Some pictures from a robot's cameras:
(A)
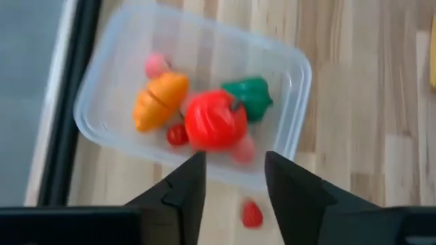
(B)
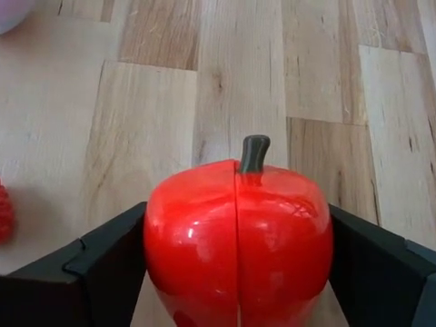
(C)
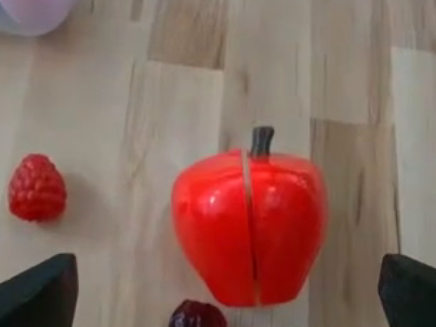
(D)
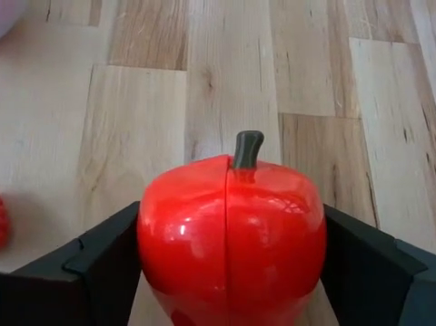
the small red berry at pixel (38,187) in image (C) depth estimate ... 176 millimetres
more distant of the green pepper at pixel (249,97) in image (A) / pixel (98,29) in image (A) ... pixel (98,29) in image (A)
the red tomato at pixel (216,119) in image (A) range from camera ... 200 millimetres
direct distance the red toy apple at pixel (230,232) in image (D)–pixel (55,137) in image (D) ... 89 millimetres
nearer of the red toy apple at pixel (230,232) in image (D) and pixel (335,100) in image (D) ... the red toy apple at pixel (230,232) in image (D)
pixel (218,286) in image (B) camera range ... 71 millimetres
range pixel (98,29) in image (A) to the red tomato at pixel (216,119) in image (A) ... 190 millimetres
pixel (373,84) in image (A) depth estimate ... 278 millimetres
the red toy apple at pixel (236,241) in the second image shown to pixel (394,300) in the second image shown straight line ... 38 millimetres
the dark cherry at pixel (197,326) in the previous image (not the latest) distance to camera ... 169 millimetres
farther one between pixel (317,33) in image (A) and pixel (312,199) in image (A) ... pixel (317,33) in image (A)
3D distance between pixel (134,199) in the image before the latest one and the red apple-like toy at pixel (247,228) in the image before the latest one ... 63 millimetres
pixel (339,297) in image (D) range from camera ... 85 millimetres
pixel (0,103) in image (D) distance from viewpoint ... 119 millimetres
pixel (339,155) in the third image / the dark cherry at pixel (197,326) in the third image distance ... 107 millimetres
